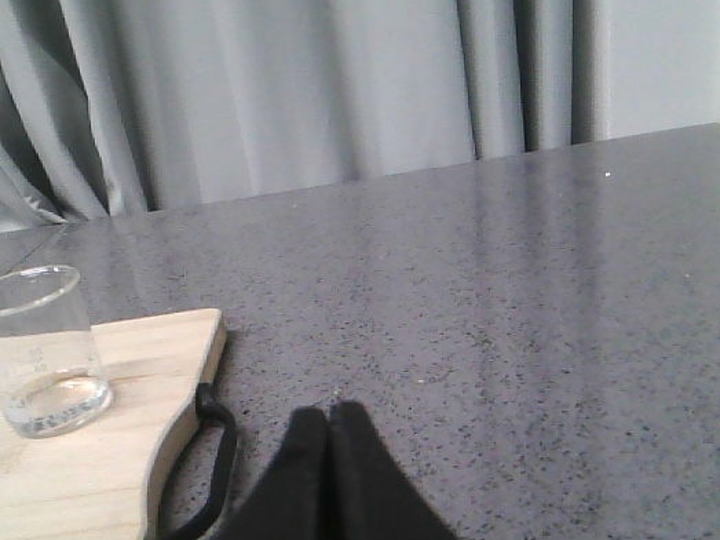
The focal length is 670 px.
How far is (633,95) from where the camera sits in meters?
0.676

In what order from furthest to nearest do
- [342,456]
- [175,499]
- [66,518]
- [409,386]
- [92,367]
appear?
[409,386] > [92,367] > [175,499] > [66,518] > [342,456]

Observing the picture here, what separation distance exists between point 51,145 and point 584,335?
0.542 m

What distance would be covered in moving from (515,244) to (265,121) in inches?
12.59

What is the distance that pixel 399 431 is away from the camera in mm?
283

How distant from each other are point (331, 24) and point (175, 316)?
38.3cm

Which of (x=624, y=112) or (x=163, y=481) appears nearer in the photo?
(x=163, y=481)

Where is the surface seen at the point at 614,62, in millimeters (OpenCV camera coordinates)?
(245, -199, 663)

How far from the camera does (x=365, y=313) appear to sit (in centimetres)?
39.5

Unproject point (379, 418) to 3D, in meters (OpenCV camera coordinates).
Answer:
(0.008, 0.065, 0.295)

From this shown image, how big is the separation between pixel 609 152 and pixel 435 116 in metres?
0.167

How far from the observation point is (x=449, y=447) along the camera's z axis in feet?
0.885

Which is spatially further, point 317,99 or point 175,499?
point 317,99

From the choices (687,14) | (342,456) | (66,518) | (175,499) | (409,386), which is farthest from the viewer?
(687,14)

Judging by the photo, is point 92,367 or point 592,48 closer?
point 92,367

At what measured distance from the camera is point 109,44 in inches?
25.62

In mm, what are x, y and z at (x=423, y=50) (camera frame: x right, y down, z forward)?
(60, -210, 650)

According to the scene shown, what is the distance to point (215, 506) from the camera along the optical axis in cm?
24.2

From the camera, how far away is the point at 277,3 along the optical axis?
63.5cm

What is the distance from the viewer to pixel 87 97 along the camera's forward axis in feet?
2.149

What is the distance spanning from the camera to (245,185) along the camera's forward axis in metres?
0.707

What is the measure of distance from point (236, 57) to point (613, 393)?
498 mm

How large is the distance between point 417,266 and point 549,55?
324mm
